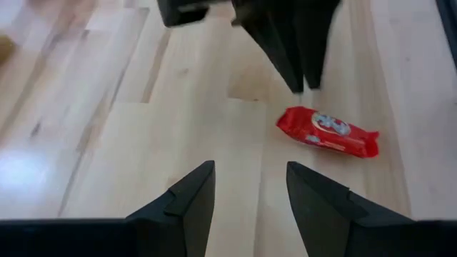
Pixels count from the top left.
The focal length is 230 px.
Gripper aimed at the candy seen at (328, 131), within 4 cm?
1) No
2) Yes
1)
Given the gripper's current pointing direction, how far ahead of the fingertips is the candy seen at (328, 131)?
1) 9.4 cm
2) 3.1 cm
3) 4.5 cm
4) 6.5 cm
1)
